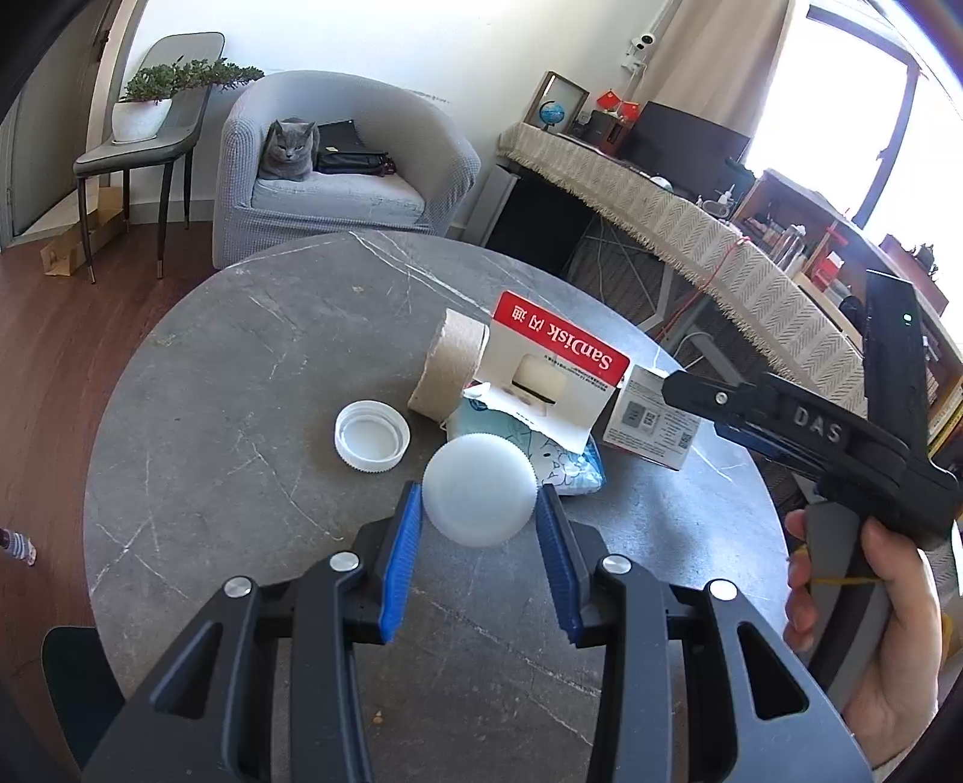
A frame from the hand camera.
Q1. Tell me how long the cardboard tube is, end to end. (in cm) Digits only.
A1. 4.6

Q2. Width of the white bottle cap seen at (372,436) please. (in cm) Digits only.
A2. 3.2

Q3. How broad is the cardboard tube, in cm? Digits only.
A3. 2.0

Q4. Distance from camera: which is greater, the grey armchair seen at (256,213) or the cardboard tube?
A4. grey armchair

Q5. Quick one: depth of the white bottle cap seen at (372,436), in cm? Digits only.
A5. 14.9

